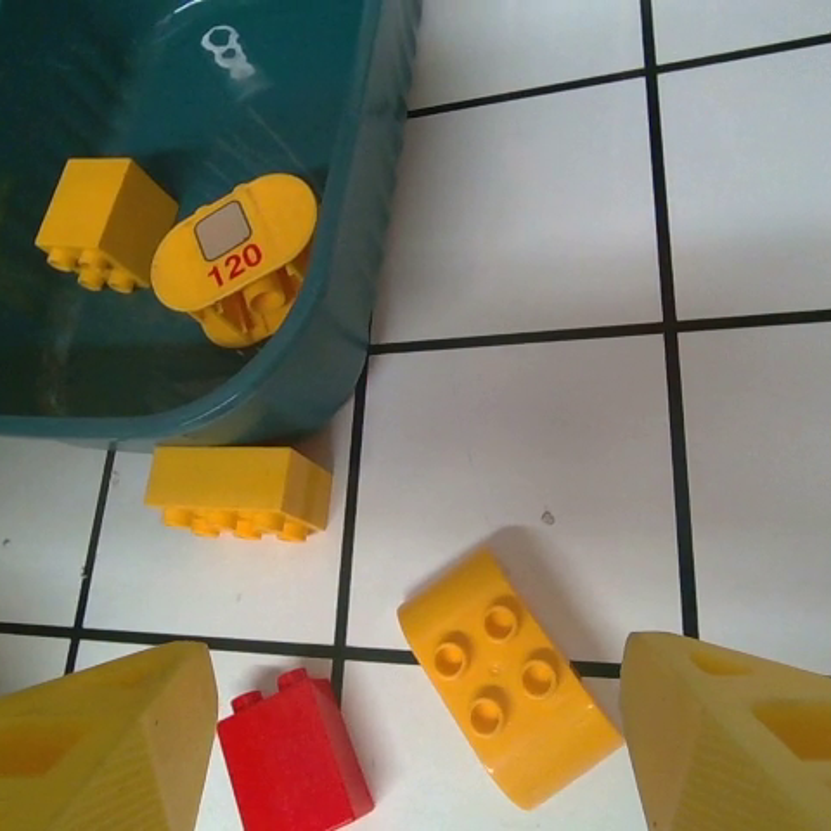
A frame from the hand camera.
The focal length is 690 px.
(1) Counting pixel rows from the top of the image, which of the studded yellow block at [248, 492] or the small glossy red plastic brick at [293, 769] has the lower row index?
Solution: the studded yellow block
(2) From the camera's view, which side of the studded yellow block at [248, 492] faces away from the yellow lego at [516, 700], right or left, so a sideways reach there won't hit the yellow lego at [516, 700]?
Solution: left
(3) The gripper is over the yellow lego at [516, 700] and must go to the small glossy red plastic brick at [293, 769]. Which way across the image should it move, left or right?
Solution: left
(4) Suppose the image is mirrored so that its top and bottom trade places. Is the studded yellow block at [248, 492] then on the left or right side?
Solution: left
